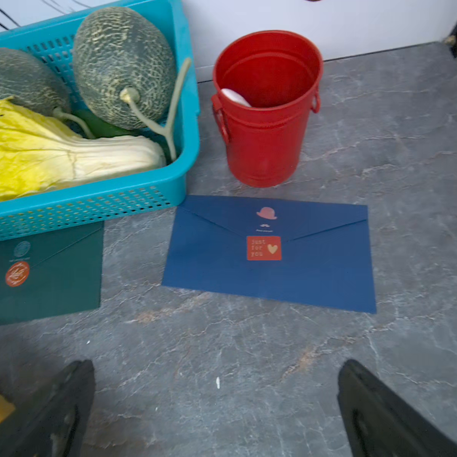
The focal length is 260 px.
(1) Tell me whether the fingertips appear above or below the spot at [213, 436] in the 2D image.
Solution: Above
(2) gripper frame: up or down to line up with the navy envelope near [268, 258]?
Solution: Down
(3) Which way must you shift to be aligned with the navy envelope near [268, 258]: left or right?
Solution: Right
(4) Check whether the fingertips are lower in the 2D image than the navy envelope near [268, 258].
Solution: Yes
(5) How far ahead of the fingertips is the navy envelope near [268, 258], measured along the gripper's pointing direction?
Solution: Approx. 18 cm
